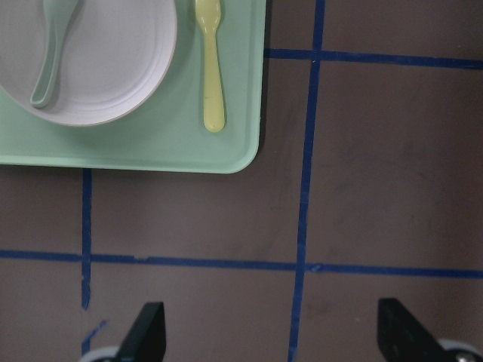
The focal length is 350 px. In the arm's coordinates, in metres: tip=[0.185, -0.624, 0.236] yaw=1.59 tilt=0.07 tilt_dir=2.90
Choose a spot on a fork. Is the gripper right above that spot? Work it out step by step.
Fork: pixel (211, 68)
Spot straight below the gripper: (252, 225)
Error right in the image: about -0.040 m
Error up in the image: about 0.170 m
Image right, in the arm's axes = (cos(yaw), sin(yaw)) = (cos(1.59), sin(1.59)) = (-0.019, 1.000)
Image up, in the arm's axes = (-sin(yaw), cos(yaw)) = (-1.000, -0.019)
Move = error right * image right + error up * image up = -0.040 * (-0.019, 1.000) + 0.170 * (-1.000, -0.019) = (-0.169, -0.043) m
Goal = tip + move = (0.185, -0.624) + (-0.169, -0.043) = (0.016, -0.667) m
Distance to move = sqrt((-0.169)^2 + (-0.043)^2) = 0.174 m
Lined up (within 0.02 m)? 0.174 >= 0.02, so no
